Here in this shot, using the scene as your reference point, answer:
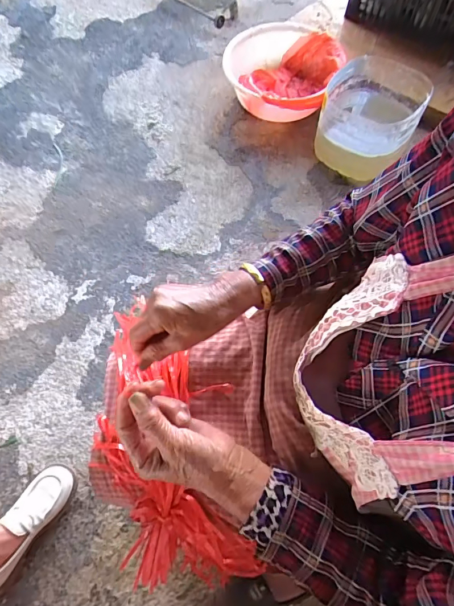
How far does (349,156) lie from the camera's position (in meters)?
1.10

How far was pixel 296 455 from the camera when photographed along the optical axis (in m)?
0.43

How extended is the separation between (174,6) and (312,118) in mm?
742

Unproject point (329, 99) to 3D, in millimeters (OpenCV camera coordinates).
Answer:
(281, -560, 1061)

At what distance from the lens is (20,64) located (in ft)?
4.50

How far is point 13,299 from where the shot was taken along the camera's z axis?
1.00 meters

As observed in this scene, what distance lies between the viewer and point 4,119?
49.60 inches

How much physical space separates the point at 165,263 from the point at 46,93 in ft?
2.68

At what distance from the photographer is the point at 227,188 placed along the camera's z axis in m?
1.12

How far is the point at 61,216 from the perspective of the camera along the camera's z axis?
1.10 m

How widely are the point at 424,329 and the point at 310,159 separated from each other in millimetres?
984

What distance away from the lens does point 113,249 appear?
1.04 meters

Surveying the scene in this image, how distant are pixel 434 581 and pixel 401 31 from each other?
5.189ft

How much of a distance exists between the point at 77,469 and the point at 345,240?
0.72 metres

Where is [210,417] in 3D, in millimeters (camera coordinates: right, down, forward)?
(-22, 147, 498)

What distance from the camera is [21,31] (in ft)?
4.66

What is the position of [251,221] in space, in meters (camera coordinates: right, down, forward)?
(0.066, -0.224, 1.058)

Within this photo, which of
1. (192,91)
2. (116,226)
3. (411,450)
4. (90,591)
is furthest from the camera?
(192,91)

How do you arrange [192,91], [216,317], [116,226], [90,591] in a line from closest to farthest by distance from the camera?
[216,317], [90,591], [116,226], [192,91]

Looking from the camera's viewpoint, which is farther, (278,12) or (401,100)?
(278,12)

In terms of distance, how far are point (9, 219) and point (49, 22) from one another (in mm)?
906

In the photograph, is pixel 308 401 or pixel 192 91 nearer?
pixel 308 401
